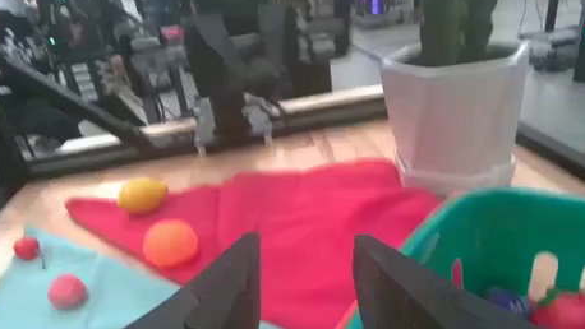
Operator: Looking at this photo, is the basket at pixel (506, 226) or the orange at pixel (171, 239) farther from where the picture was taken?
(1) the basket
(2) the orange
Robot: 2
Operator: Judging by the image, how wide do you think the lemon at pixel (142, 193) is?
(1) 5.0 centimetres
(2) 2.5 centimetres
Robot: 1
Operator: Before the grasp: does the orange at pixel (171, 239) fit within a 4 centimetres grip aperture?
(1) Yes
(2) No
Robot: 2
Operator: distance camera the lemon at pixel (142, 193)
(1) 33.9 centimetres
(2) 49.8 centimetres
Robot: 2
